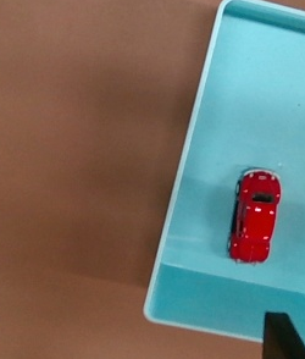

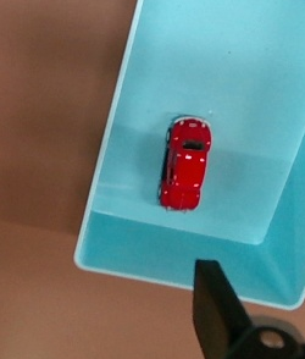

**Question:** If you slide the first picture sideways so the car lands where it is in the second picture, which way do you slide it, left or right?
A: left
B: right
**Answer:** A

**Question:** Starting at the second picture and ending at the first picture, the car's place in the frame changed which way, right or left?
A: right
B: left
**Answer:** A

